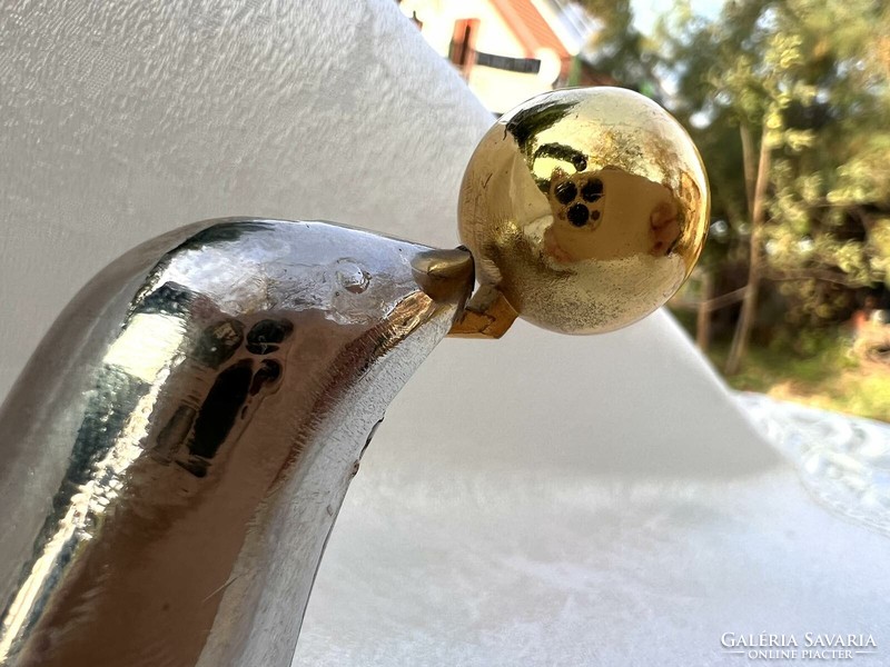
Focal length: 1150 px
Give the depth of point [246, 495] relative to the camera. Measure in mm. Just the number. 81
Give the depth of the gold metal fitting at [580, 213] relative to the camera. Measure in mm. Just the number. 95
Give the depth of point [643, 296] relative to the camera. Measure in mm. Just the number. 99
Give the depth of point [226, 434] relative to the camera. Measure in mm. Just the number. 79
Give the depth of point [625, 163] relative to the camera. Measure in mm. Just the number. 95
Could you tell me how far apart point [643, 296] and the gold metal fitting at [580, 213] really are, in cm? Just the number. 1.0
